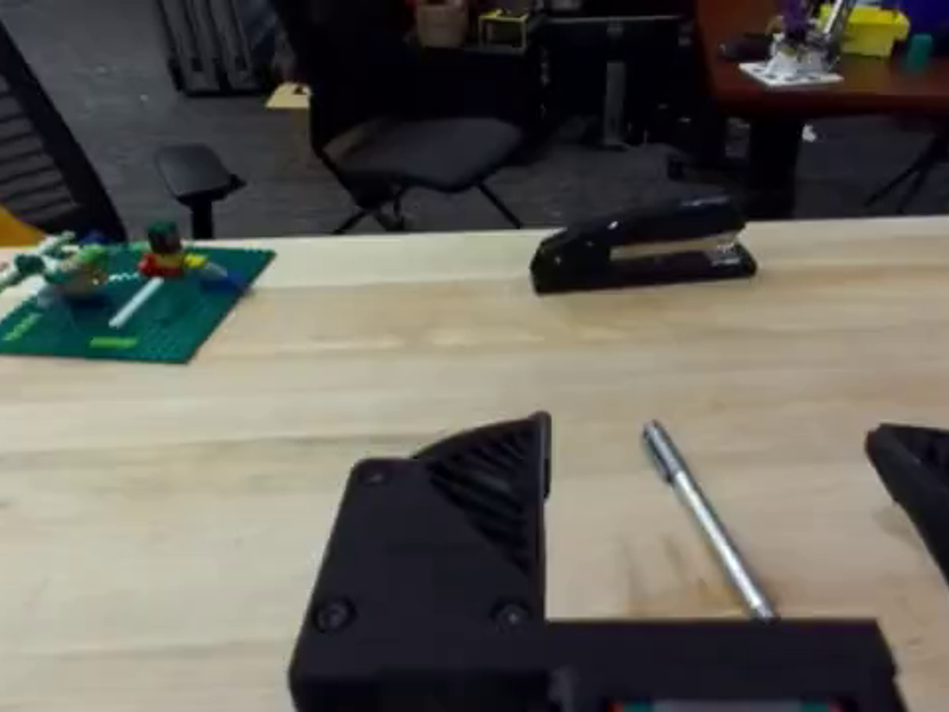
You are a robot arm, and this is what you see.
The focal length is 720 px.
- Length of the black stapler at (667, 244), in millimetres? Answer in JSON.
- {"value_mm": 164}
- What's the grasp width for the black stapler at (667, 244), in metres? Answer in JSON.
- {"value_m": 0.061}
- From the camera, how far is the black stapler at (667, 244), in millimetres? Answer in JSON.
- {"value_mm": 578}
